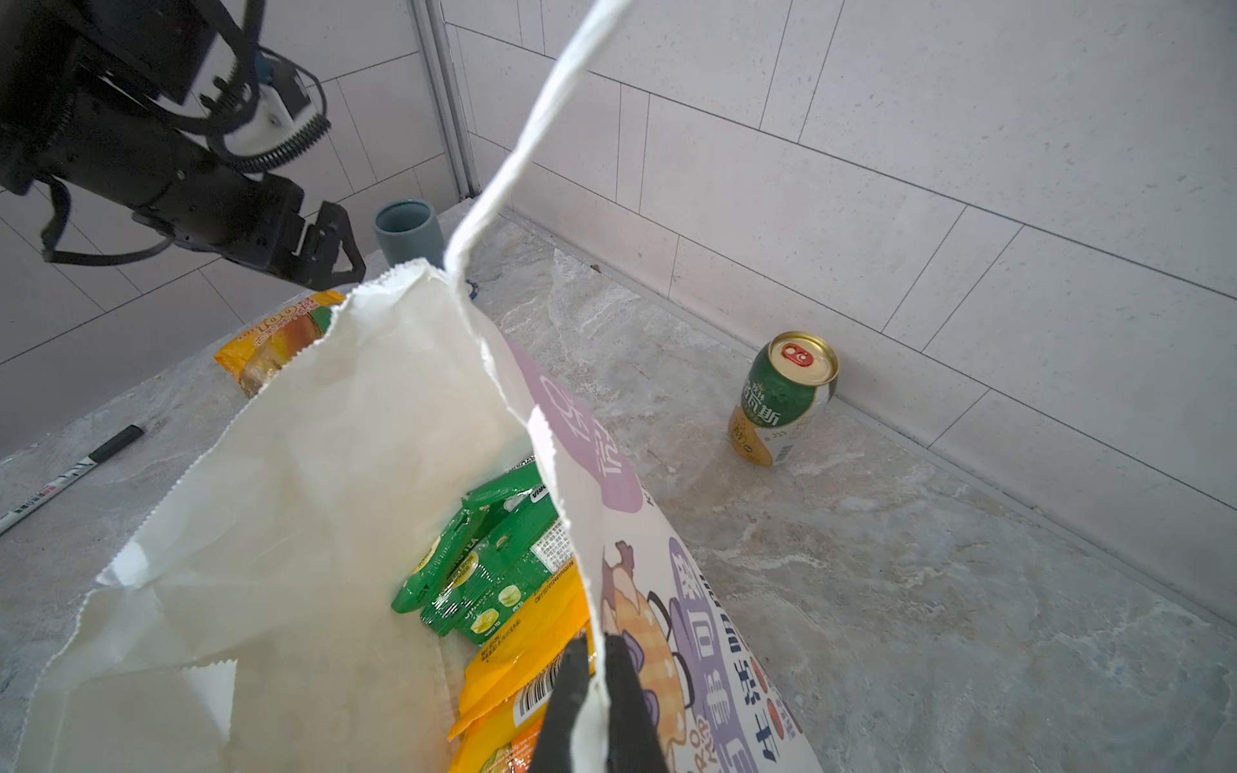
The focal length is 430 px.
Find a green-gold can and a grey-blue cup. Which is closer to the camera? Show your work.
Green-gold can: pixel (784, 397), depth ~ 34.2 cm
Grey-blue cup: pixel (407, 230), depth ~ 56.6 cm
Depths: 34.2 < 56.6
Answer: green-gold can
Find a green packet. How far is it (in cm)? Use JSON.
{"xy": [494, 555], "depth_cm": 32.2}
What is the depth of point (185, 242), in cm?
32.4
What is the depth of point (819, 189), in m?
0.383
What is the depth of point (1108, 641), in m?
0.337
